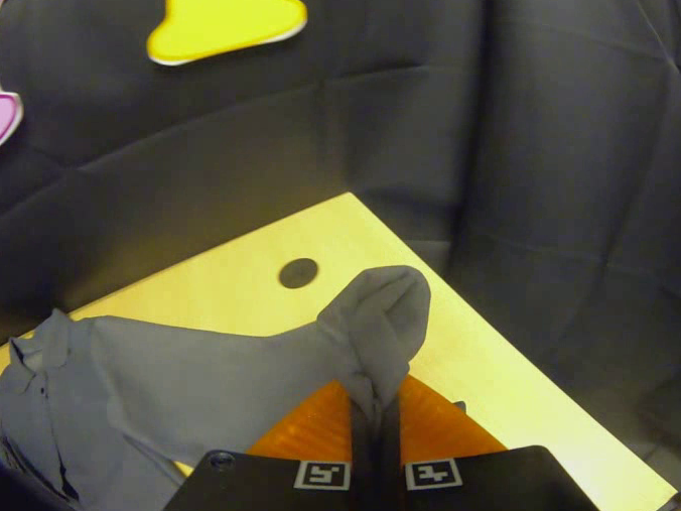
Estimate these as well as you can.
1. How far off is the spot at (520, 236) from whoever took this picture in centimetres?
44.3
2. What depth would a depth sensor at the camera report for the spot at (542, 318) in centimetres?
47.6
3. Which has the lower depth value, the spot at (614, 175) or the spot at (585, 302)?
spot at (614, 175)
